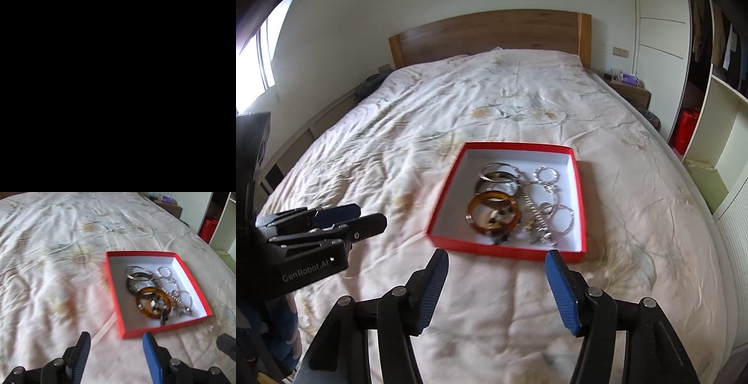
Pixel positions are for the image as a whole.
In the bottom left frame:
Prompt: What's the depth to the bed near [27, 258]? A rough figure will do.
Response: 14 inches

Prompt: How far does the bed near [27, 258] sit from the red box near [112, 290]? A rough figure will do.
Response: 12 inches

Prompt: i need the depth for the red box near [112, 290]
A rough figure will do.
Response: 10 inches

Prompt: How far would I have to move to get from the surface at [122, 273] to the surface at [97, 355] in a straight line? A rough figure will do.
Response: 8 inches

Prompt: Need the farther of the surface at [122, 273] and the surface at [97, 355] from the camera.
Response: the surface at [122, 273]

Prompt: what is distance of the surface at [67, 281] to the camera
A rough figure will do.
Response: 12 inches

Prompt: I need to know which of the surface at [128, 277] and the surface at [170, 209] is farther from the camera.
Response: the surface at [170, 209]

